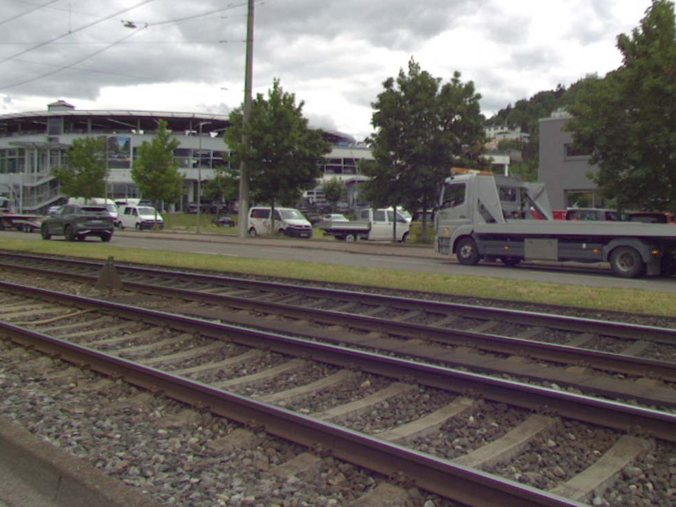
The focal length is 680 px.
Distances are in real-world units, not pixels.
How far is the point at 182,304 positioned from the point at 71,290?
12.8ft

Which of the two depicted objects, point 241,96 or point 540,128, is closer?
point 241,96

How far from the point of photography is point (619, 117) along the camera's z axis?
738 inches

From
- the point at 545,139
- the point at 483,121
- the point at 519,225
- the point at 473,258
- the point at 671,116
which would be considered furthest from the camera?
the point at 545,139

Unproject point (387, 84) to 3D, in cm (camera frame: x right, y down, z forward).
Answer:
(205, -674, 2743)

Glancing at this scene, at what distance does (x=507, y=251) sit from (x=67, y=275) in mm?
11084

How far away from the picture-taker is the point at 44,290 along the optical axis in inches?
535

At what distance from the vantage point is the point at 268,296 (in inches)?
482

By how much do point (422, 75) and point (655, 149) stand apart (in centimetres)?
1320

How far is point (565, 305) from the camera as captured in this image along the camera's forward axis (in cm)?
924

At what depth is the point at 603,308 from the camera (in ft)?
29.3

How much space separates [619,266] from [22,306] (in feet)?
39.5

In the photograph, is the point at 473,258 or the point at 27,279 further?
the point at 473,258

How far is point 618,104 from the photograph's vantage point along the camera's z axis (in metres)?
18.9

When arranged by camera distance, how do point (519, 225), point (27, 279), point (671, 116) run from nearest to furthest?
point (27, 279)
point (519, 225)
point (671, 116)

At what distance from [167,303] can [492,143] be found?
19488mm

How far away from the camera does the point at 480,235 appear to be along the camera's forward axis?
18.2 metres

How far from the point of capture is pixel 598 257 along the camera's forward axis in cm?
1558

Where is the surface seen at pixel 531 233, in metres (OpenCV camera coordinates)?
(4.92, -0.49, 16.97)

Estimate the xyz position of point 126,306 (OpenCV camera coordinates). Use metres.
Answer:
(-3.22, 0.77, 11.04)

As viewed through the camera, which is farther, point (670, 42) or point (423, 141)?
point (423, 141)

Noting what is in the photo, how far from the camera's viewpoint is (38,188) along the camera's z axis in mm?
83124

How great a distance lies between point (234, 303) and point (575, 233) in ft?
28.2
